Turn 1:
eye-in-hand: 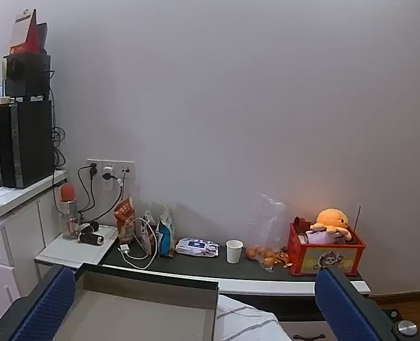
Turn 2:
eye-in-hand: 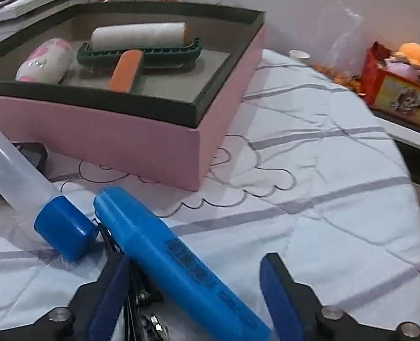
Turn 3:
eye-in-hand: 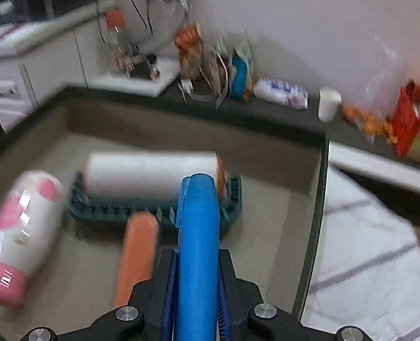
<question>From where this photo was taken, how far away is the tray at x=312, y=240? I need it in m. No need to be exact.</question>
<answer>0.15 m</answer>
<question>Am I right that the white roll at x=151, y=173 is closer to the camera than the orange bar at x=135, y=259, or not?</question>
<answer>no</answer>
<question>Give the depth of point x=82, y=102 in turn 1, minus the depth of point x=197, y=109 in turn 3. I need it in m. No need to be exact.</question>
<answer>1.00 m</answer>
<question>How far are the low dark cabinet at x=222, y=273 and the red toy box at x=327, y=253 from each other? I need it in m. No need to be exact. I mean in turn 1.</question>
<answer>0.46 m</answer>
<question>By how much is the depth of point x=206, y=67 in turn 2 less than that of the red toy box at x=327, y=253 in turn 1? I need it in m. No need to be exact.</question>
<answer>0.83 m</answer>
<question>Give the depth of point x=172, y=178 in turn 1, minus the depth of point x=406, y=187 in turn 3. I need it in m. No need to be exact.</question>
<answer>0.61 m</answer>
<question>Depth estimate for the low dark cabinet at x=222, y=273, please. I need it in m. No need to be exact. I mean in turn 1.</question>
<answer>1.13 m</answer>
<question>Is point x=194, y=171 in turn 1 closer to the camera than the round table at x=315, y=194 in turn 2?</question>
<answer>no</answer>
